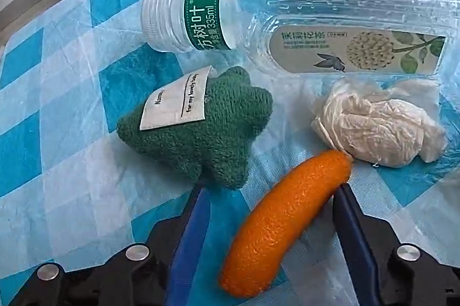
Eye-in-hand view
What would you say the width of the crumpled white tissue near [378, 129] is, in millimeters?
It's about 34 mm across.
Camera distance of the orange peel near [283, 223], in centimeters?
Roughly 10.8 cm from the viewpoint.
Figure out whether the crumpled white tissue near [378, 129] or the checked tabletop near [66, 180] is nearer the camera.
Should be the crumpled white tissue.
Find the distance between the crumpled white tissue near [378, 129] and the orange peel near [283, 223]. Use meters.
Best guess: 0.054 m.
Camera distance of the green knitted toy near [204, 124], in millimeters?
It's 125 mm away.
